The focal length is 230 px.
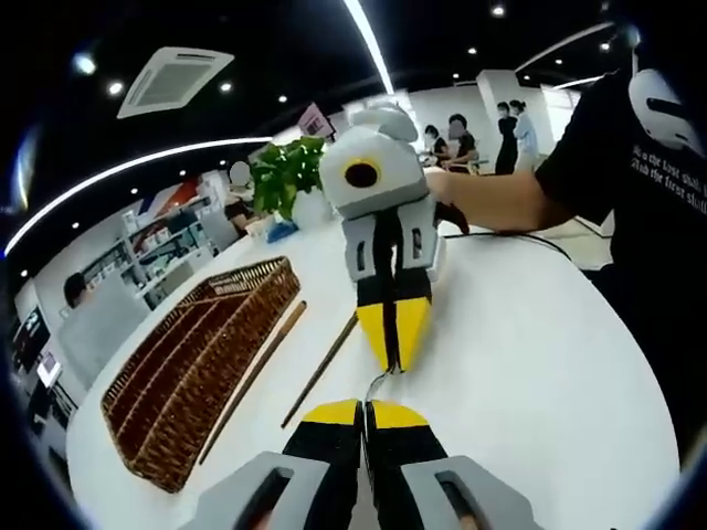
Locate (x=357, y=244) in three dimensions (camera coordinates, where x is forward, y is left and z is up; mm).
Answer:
(184, 6, 33)

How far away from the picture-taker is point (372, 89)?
10.903ft

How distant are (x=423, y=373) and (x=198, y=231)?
158.50 inches

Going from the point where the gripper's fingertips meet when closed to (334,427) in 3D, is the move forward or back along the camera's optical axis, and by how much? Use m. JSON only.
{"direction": "back", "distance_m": 0.047}

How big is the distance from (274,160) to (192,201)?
4.785 m

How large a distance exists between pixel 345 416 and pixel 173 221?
4.342 meters

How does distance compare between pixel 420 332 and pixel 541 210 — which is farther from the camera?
pixel 541 210

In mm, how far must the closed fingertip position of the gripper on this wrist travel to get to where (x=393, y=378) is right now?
48

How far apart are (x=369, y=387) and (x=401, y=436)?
94 mm

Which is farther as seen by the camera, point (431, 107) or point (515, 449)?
point (431, 107)

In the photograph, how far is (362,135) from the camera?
13.5cm

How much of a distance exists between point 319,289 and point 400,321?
0.204 meters

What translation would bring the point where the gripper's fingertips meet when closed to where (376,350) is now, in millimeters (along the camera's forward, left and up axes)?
(21, -10, 9)

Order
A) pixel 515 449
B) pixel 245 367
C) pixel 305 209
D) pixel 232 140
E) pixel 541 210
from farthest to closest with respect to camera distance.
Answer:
pixel 232 140, pixel 305 209, pixel 541 210, pixel 245 367, pixel 515 449

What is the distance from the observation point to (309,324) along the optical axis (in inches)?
10.25

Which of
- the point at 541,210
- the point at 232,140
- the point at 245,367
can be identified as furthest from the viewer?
the point at 232,140

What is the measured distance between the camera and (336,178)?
153mm

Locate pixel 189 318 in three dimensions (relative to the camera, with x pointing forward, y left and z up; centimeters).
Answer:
(29.9, 28.6, -5.3)

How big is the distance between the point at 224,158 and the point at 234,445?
587.0 cm

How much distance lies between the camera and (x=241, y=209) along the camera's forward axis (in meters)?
1.411

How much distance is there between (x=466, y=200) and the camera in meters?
0.264

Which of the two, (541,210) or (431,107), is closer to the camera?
(541,210)

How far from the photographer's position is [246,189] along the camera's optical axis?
1.384 meters

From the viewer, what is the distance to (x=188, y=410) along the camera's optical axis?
13.8 centimetres

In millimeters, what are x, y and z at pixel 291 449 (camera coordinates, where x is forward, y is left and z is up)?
(61, 25, -54)

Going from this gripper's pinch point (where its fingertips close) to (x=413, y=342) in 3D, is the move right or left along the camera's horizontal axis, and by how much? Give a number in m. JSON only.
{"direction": "right", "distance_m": 0.032}

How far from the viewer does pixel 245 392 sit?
0.189m
